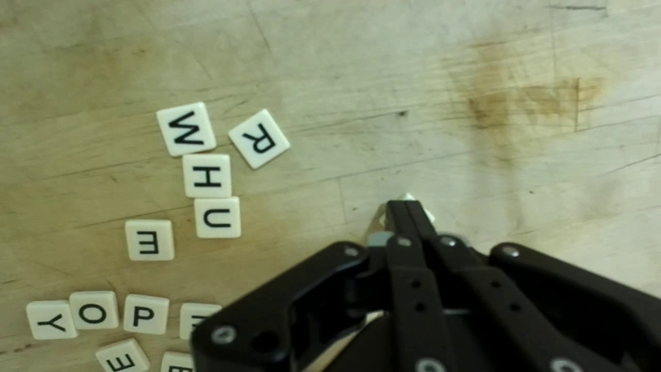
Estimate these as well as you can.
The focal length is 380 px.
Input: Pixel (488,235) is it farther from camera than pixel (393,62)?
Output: yes
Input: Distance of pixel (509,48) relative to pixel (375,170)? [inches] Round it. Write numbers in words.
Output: three inches
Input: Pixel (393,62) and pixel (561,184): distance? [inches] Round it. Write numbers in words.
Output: four inches
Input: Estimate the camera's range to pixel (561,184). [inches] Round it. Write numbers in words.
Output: seven inches
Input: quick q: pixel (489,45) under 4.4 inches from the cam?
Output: no
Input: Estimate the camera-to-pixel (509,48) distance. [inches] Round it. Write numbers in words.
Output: six inches
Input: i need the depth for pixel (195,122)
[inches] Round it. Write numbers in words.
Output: six inches
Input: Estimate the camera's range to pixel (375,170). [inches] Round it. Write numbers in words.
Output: seven inches
